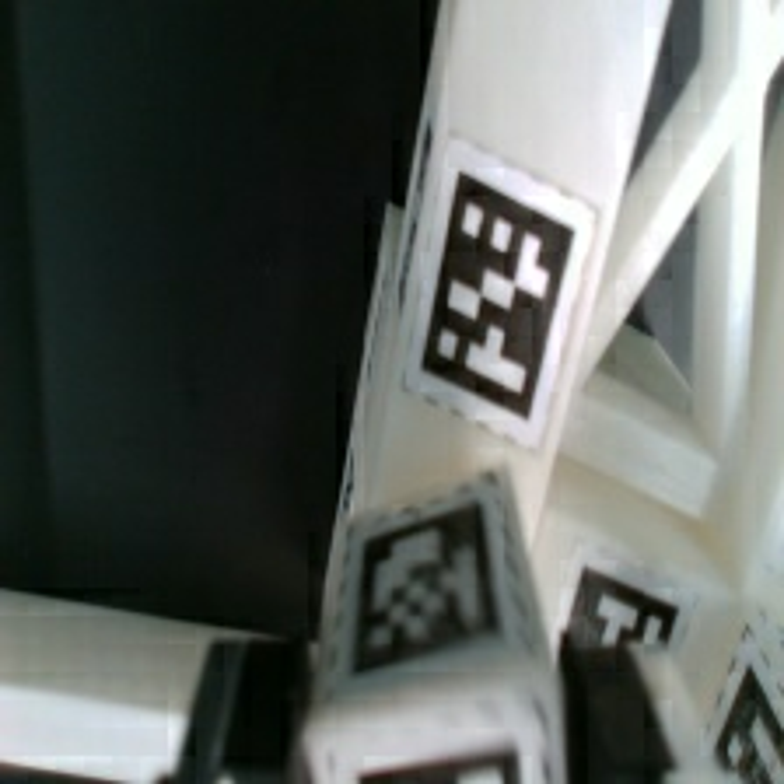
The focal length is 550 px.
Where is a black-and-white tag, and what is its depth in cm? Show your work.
Pixel: (505, 253)
Endpoints: (420, 275), (570, 310)
Size in pixels = √((570 − 420)² + (310 − 275)²) = 154 px
Real size ≈ 2.5 cm
Distance = focal length × real size / size in pixels = 550 × 2.5 / 154 = 8.9 cm
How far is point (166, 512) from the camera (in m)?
0.211
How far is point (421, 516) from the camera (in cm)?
8.0
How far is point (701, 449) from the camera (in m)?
0.107
